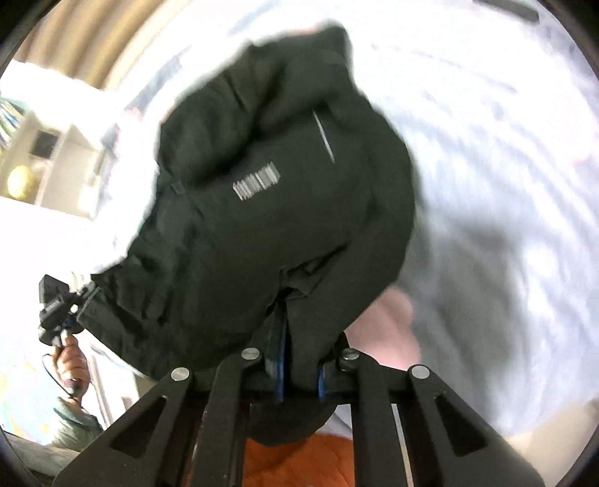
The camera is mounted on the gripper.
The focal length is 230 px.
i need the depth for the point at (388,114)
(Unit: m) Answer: The camera is 0.227 metres from the point at (388,114).
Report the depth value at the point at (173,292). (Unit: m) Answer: Estimated at 0.333 metres.
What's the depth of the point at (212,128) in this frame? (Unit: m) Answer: Around 0.289 metres.
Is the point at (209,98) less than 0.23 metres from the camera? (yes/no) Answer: No
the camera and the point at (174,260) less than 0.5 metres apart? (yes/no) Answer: Yes
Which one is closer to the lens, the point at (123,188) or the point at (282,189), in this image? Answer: The point at (282,189) is nearer the lens.
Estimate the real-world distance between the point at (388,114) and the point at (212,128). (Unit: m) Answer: 0.240 metres
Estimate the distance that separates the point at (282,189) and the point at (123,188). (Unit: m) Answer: Straight line: 0.803 metres.
